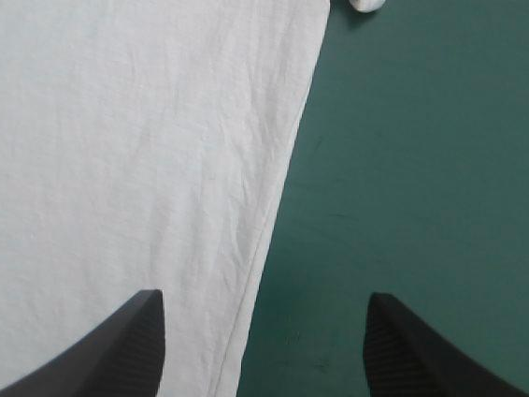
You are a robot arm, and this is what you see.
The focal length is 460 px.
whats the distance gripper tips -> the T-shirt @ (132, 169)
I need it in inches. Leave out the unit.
6.8

